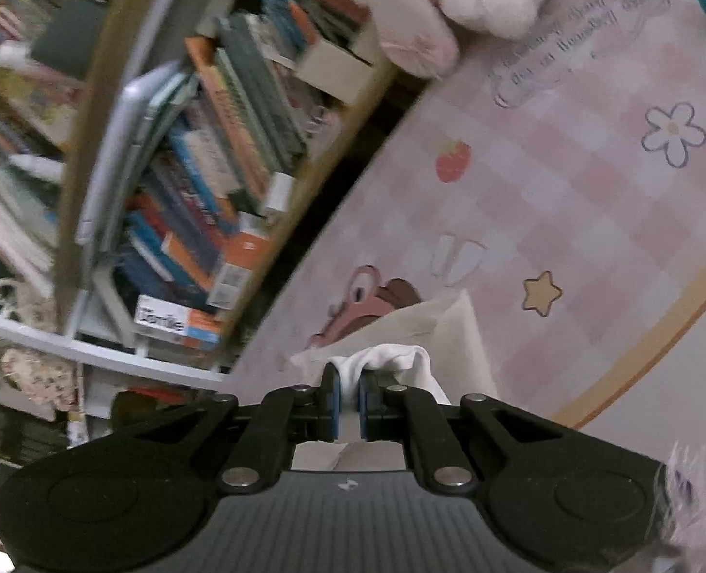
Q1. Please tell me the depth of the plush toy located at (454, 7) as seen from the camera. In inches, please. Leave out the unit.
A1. 8.7

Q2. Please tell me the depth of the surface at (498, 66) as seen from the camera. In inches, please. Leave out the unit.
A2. 9.9

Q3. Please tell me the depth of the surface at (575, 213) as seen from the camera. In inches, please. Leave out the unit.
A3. 7.1

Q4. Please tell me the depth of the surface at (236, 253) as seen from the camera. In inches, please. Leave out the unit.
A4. 19.0

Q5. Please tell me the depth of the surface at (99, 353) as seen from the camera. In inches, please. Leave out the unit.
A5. 20.4

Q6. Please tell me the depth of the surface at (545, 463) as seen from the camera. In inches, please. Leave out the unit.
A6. 2.1

